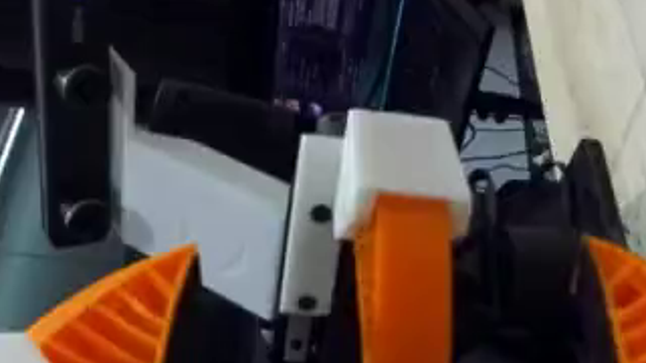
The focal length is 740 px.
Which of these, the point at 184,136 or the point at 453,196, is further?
the point at 184,136

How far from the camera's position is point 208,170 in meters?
0.306

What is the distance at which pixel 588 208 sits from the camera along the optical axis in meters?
0.452

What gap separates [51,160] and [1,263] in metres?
3.219

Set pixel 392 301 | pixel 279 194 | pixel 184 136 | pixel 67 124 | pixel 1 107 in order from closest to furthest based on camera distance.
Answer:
pixel 392 301
pixel 279 194
pixel 67 124
pixel 184 136
pixel 1 107

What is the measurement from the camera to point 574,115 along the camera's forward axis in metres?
0.526

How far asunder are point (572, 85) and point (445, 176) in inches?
14.73

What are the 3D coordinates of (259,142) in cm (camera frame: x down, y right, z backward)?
(-1.8, -2.9, -35.0)

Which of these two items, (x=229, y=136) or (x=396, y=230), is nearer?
(x=396, y=230)

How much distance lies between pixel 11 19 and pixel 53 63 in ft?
11.159

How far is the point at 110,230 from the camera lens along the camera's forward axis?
341mm

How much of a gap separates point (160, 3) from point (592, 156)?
10.840 ft

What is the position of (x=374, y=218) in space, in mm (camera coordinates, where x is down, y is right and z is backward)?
(10, 14, -191)

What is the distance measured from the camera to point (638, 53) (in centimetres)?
43.3

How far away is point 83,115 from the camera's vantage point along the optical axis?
0.316 meters

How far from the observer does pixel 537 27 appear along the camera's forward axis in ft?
2.093

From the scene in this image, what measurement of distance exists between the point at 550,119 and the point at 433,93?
0.493m

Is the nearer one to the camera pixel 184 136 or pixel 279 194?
pixel 279 194

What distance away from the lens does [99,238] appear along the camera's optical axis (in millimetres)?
341

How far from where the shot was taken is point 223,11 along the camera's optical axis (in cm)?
354.8

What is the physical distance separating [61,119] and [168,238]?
65 mm

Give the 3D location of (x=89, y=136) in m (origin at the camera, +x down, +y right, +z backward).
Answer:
(-0.019, -0.098, -0.321)

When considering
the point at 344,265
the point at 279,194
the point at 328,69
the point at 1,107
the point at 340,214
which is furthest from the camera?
the point at 1,107
